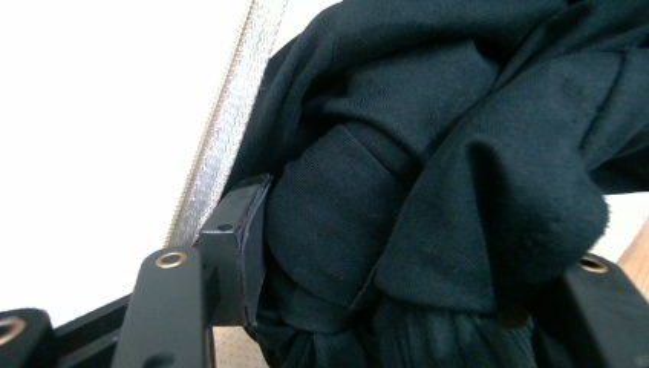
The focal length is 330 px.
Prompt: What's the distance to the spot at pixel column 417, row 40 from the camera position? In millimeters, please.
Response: 79 millimeters

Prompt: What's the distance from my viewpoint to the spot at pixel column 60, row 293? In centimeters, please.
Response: 16.9 centimeters

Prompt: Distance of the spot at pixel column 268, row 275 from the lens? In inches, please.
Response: 3.6 inches

